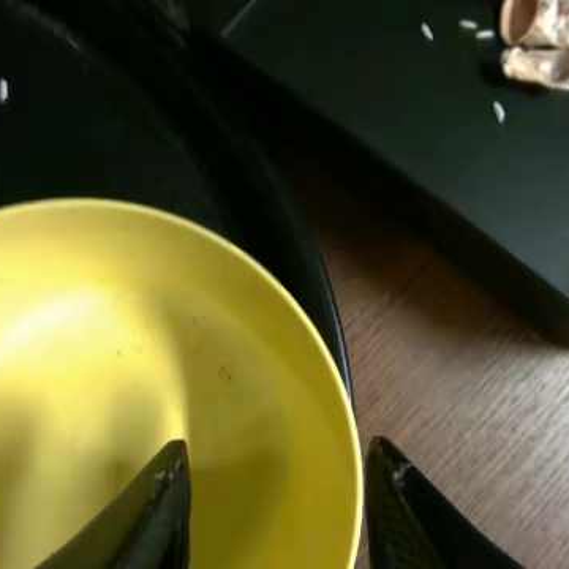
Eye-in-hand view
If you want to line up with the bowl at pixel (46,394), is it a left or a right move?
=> Pretty sure it's left.
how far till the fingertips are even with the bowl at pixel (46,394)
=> I'd say 4.1 centimetres.
